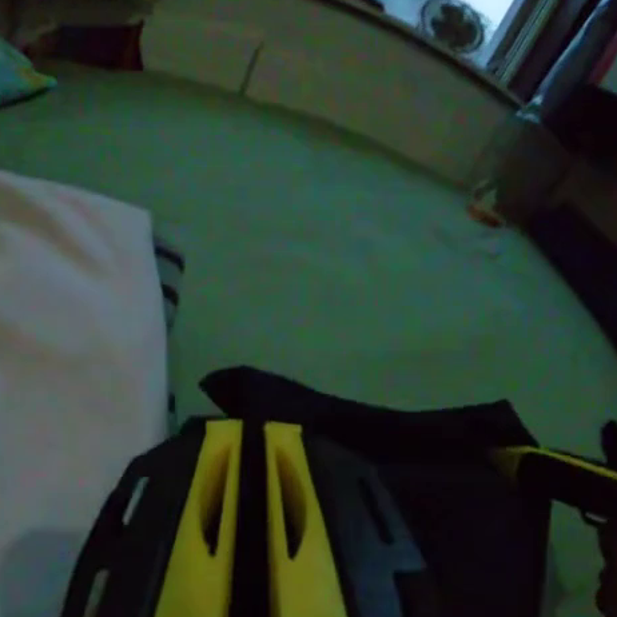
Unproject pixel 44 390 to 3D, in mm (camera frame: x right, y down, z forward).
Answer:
(-129, 32, 154)

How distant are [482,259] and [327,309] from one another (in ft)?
2.383

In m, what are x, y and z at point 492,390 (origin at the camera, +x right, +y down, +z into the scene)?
(0.288, 0.108, 0.549)

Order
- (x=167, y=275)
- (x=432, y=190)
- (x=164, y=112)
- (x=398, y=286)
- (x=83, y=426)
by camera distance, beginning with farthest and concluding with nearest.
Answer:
(x=432, y=190), (x=164, y=112), (x=398, y=286), (x=167, y=275), (x=83, y=426)

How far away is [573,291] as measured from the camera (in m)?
1.441

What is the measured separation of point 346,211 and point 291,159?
26.1cm

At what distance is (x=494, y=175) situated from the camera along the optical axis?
6.071ft

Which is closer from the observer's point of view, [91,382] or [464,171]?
[91,382]

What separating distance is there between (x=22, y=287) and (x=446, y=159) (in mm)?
1983

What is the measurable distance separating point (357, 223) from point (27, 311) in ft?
2.239

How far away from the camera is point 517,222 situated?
1.882 m

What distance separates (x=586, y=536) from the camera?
415mm

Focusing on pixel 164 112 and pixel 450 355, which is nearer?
pixel 450 355

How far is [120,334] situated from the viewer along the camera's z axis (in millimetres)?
202

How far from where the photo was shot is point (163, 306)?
0.816 ft

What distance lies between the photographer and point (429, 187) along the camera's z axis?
1.431 m

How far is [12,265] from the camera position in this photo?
183mm

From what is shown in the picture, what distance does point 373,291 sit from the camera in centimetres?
59.4

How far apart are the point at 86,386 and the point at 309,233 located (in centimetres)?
52.7

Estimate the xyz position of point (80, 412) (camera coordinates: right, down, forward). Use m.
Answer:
(-0.113, 0.045, 0.160)

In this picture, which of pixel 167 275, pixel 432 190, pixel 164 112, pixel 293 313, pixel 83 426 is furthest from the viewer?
pixel 432 190

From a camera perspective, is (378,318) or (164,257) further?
(378,318)

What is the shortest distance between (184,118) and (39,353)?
1.006 meters
